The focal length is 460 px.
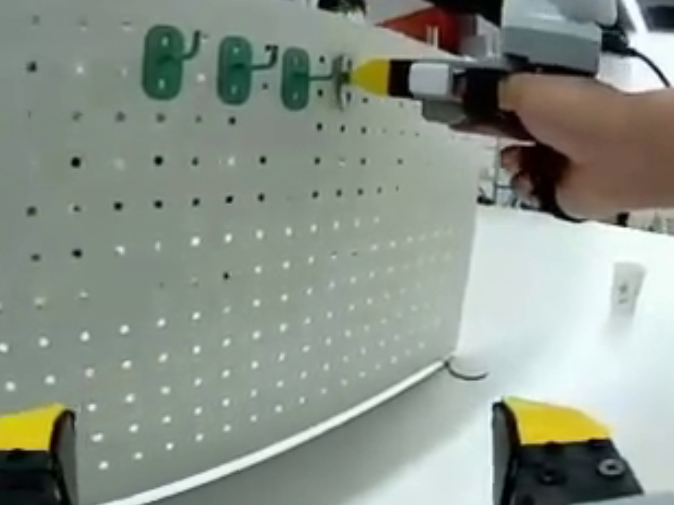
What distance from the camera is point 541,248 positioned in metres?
1.26

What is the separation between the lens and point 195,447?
0.33m

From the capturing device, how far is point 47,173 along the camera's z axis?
20.7cm

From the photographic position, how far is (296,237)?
34.6cm

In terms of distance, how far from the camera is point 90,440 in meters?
0.26

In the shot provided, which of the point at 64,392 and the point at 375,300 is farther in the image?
the point at 375,300

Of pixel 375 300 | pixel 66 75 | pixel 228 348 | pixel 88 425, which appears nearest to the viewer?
pixel 66 75

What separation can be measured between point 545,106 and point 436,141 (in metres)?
0.23

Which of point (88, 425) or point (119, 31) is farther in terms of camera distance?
point (88, 425)

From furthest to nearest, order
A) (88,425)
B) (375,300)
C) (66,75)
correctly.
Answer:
1. (375,300)
2. (88,425)
3. (66,75)

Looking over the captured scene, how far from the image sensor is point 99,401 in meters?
0.26

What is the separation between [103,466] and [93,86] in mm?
253

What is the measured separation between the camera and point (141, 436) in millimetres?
287

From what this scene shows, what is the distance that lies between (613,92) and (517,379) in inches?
16.37

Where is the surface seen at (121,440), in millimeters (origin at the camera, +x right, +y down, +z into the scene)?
(-143, 135, 277)

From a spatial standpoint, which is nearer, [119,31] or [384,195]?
[119,31]

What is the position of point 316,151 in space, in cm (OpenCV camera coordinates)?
(-1.5, -7.5, 34.1)

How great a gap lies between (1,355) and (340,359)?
289mm

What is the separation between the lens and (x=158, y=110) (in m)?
0.24

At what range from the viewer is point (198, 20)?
0.25 m

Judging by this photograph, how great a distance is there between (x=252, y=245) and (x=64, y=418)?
0.753ft

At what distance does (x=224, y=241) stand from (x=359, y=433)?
0.25m

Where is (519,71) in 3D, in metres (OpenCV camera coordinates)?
(0.113, -0.105, 0.248)
